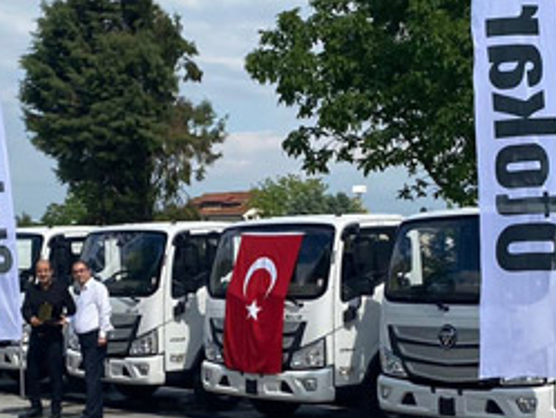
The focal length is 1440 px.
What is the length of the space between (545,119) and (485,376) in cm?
207

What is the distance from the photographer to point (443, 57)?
66.3 ft

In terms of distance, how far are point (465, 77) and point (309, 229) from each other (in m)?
7.05

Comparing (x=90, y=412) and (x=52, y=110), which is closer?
(x=90, y=412)

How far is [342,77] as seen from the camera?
2228 centimetres

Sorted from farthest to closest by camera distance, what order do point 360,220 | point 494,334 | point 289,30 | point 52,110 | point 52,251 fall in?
point 52,110, point 289,30, point 52,251, point 360,220, point 494,334

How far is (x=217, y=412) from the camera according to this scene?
1639 cm

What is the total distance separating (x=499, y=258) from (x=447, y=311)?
3.33 feet

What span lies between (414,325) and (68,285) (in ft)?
15.4

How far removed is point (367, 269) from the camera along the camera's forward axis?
45.4ft

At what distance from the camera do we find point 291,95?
75.5 ft

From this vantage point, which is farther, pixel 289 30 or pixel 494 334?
pixel 289 30

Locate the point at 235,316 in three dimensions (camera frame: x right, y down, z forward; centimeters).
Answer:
(-42, 107, 1438)

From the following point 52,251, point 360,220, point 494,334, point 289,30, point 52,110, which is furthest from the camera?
point 52,110

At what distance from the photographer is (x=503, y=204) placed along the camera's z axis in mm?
11295

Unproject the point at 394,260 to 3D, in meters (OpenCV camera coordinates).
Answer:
(1.04, 0.46, 12.84)

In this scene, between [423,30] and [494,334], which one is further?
[423,30]

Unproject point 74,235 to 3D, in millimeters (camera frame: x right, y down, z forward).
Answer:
(-2590, 341, 18357)

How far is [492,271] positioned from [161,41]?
152ft

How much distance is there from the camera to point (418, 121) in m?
21.7

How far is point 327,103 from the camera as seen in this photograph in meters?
22.4

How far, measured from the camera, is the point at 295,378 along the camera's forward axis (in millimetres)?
13841

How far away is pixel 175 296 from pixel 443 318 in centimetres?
441
